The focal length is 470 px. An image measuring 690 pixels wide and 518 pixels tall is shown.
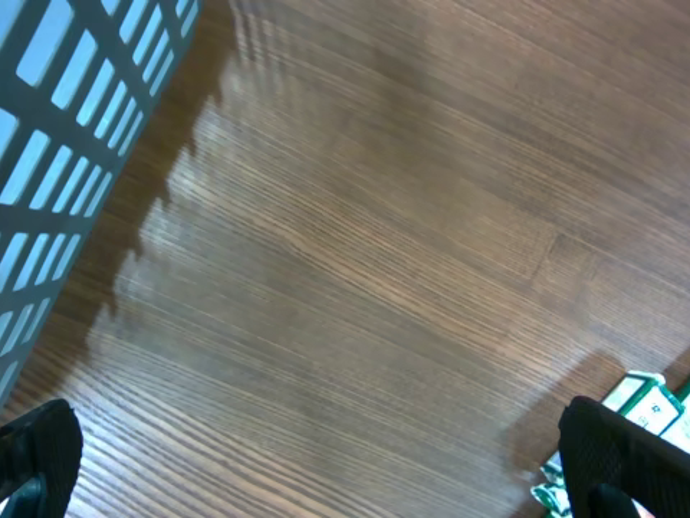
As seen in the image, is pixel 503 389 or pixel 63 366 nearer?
pixel 63 366

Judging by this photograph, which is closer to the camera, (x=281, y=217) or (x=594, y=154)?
(x=281, y=217)

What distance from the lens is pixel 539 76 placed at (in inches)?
13.01

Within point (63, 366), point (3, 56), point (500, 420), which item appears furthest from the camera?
point (500, 420)

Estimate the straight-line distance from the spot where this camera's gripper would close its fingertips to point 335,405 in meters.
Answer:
0.220

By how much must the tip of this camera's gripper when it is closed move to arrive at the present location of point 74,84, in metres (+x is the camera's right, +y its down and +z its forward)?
(-0.088, -0.094, 0.061)

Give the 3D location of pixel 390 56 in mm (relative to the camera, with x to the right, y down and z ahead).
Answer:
(30, -136, 316)

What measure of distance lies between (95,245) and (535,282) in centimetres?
29.2

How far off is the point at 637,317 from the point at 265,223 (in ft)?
0.882

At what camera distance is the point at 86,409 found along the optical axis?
0.284 m

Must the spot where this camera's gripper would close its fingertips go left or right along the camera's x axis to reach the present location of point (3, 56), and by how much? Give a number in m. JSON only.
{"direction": "left", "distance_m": 0.081}

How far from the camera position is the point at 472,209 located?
12.66 inches

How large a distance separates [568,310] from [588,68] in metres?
0.171

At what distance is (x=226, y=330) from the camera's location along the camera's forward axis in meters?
0.297

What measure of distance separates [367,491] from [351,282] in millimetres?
138

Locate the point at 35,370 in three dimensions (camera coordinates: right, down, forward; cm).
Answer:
(-19.3, 7.0, 27.9)

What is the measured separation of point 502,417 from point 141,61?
11.97 inches

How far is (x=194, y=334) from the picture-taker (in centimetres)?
29.4

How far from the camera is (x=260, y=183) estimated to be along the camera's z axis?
0.302 metres

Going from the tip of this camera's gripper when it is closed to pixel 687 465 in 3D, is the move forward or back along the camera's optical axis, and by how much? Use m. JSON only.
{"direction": "back", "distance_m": 0.025}

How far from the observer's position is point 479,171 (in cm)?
32.3

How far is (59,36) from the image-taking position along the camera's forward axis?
0.133 m

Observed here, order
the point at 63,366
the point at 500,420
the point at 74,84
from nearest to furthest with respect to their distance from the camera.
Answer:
the point at 74,84, the point at 63,366, the point at 500,420

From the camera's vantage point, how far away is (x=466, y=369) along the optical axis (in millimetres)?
319

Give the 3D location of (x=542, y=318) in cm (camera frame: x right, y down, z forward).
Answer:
(13.6, 4.1, 32.7)

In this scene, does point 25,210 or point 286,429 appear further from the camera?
point 286,429
